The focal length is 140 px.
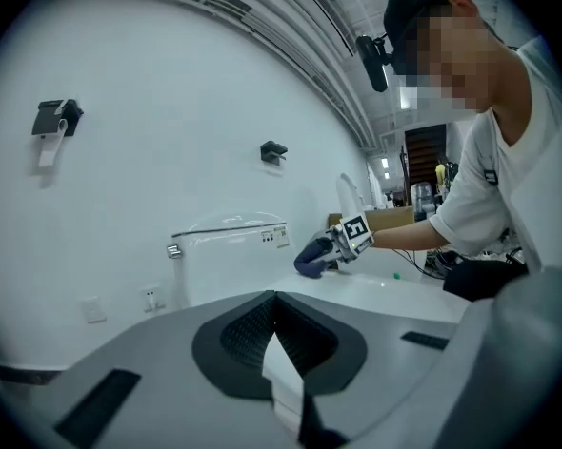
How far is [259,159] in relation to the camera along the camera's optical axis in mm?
839

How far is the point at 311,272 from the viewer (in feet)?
1.226

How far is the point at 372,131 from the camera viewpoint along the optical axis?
9.187 ft

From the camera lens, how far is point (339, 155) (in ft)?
6.621

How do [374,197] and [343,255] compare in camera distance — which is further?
[374,197]

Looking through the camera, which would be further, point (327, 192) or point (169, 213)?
point (327, 192)

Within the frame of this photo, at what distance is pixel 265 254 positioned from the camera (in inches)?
17.57

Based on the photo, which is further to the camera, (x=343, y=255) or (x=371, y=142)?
(x=371, y=142)

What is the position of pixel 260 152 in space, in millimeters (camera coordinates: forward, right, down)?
(846, -126, -456)

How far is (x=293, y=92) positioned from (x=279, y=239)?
165.9 cm

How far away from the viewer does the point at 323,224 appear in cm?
140.5

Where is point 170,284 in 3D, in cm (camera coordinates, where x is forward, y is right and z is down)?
(45.4, -43.4, 24.2)

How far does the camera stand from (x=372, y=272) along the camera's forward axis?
2.830 ft

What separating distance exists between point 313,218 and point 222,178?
0.863m

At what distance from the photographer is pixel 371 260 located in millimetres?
868

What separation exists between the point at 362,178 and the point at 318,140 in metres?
2.385

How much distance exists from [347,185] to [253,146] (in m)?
0.860

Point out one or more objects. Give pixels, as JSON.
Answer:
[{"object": "black fitting", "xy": [55, 117]}]
